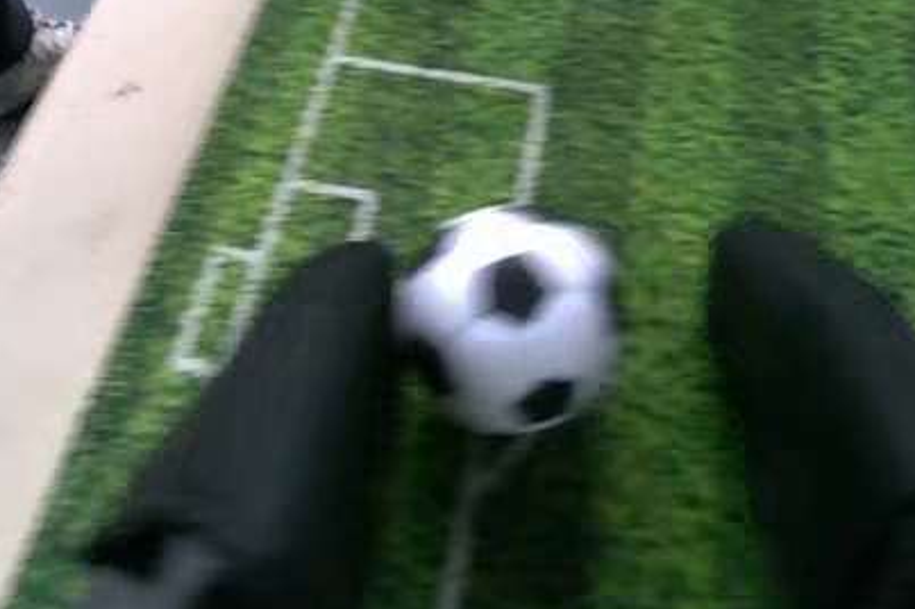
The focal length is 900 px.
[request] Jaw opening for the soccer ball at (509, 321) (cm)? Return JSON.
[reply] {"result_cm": 2.1}
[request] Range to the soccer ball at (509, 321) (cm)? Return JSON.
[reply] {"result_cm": 8.4}
